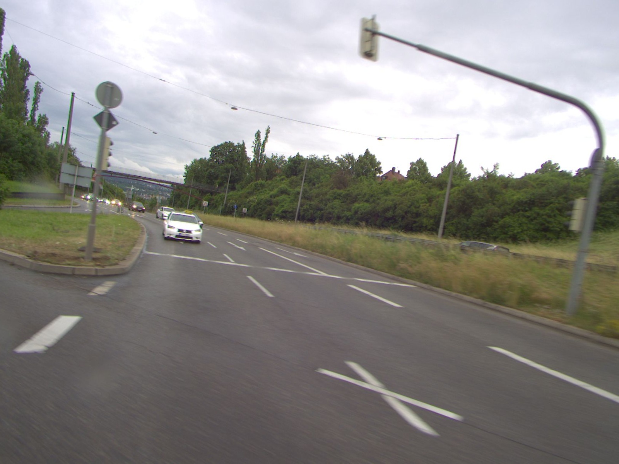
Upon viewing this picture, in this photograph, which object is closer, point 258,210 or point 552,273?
point 552,273

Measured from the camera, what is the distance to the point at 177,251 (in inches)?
614

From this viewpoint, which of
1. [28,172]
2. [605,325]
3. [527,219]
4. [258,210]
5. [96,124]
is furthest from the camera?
[258,210]

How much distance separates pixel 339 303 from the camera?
29.5 ft

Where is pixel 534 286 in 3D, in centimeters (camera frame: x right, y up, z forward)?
(648, -150, 1072)

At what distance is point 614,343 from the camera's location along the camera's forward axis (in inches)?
299

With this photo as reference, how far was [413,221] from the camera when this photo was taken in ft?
144

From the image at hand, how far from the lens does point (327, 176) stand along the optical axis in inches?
3101

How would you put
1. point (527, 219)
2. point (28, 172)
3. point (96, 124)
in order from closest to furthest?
point (96, 124) < point (527, 219) < point (28, 172)

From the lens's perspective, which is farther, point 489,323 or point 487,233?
point 487,233

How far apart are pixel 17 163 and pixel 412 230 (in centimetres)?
4543

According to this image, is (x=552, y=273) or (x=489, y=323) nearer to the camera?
(x=489, y=323)

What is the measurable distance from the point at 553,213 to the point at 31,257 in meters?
34.6

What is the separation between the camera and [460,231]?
38143 mm

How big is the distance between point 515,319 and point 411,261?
267 inches

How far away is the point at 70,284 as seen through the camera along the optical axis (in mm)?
7665

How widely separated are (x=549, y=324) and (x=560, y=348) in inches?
89.5

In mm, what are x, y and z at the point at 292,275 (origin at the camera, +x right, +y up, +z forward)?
(-576, -1452, 13232)

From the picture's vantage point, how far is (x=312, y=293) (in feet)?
32.8

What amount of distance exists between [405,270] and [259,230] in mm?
22445

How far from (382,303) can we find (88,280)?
684 centimetres

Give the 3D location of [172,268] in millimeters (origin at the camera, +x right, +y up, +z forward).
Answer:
(-4057, -1038, 11462)

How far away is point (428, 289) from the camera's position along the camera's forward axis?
45.2 ft
